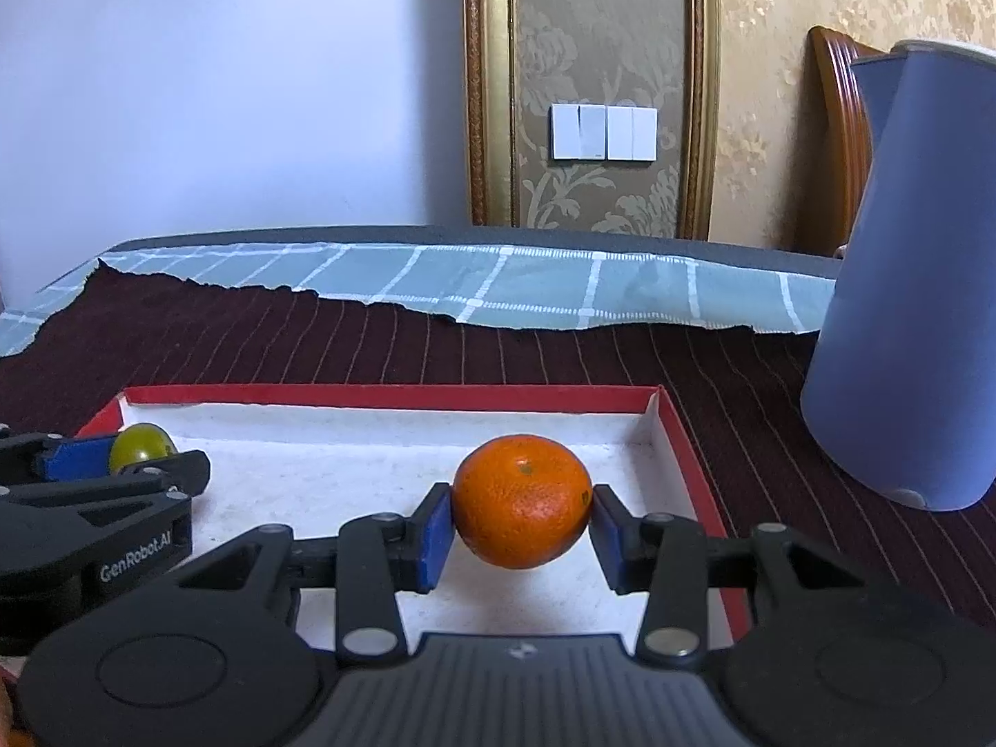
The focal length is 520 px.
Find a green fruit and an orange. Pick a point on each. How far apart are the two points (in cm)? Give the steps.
Green fruit: pixel (137, 443), depth ~ 15.8 cm
Orange: pixel (520, 490), depth ~ 12.5 cm
Gap in the image plane ~ 14.9 cm
Depth gap = 15.8 - 12.5 = 3.3 cm
Distance = sqrt(gap in the image plane**2 + depth gap**2) = sqrt(14.9**2 + 3.3**2) = 15.3 cm
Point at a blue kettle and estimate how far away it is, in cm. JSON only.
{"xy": [934, 356], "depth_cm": 18.2}
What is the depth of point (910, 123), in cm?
16.5
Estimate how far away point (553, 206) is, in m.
0.795
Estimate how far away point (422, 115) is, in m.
0.784
